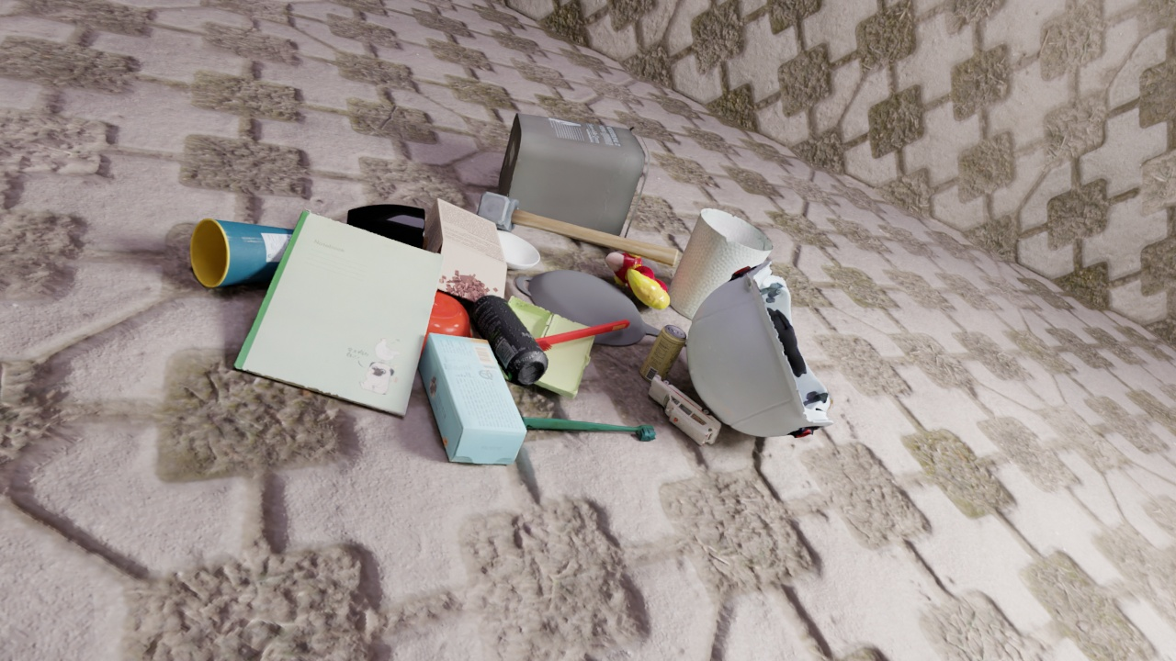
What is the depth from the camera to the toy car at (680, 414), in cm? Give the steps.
Opposite edges: (650, 385), (716, 438)
True span across the line of sight: about 11.3 cm
Span in the image = sqrt((716 - 650)^2 + (438 - 385)^2) = 85 px
Focal length: about 840 px
Distance = focal length * true span / span in the image = 840 * 11.3 / 85 = 111.7 cm
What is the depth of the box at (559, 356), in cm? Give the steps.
Opposite edges: (507, 303), (594, 338)
True span across the line of sight: about 12.5 cm
Span in the image = sqrt((594 - 507)^2 + (338 - 303)^2) = 94 px
Distance = focal length * true span / span in the image = 840 * 12.5 / 94 = 111.7 cm
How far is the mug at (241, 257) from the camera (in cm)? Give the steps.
Opposite edges: (189, 251), (284, 251)
True span across the line of sight: about 11.2 cm
Span in the image = 284 - 189 = 95 px
Distance = focal length * true span / span in the image = 840 * 11.2 / 95 = 99.0 cm
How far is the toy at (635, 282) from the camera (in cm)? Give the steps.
Opposite edges: (612, 252), (663, 309)
True span across the line of sight: about 12.6 cm
Span in the image = sqrt((663 - 612)^2 + (309 - 252)^2) = 76 px
Distance = focal length * true span / span in the image = 840 * 12.6 / 76 = 139.3 cm
